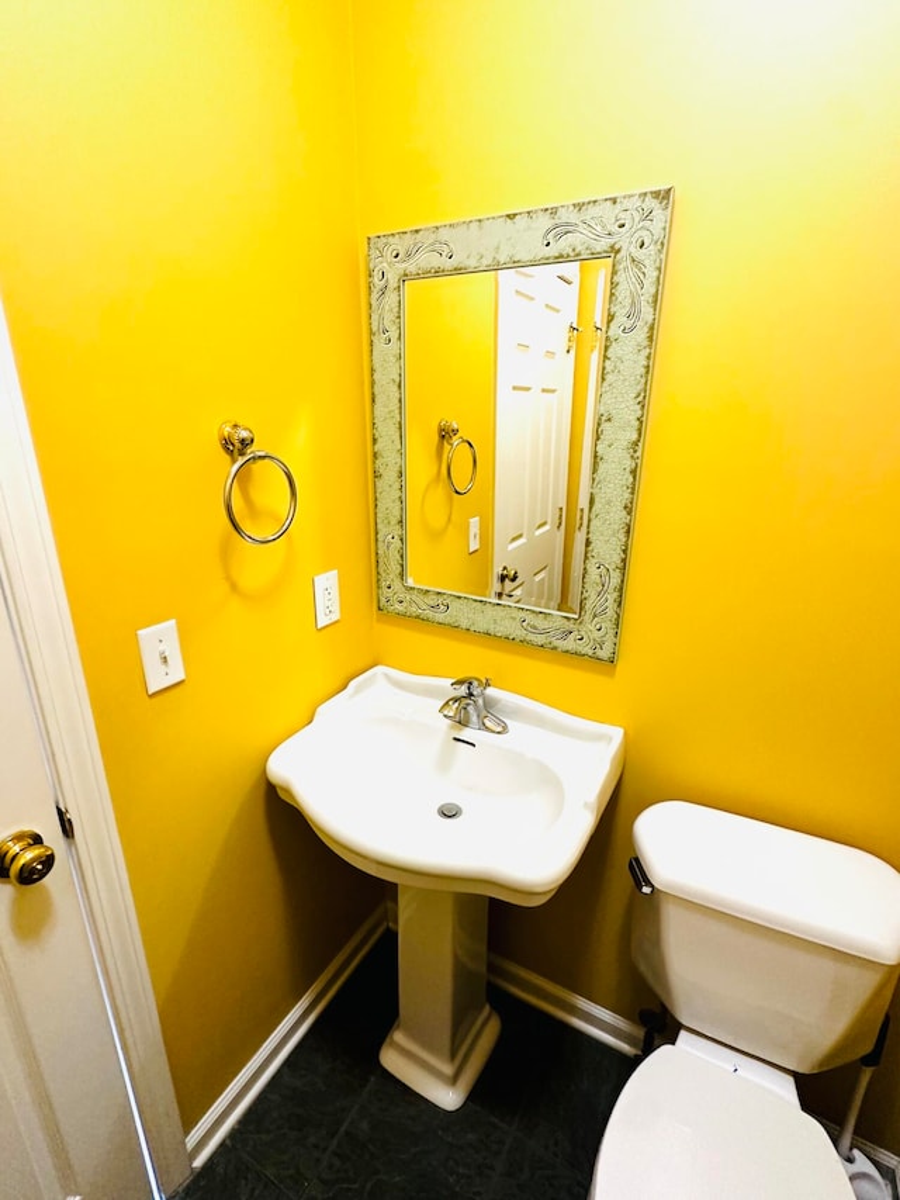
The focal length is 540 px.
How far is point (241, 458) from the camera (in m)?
0.946
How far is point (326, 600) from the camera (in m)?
1.241
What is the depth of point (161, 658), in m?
0.900
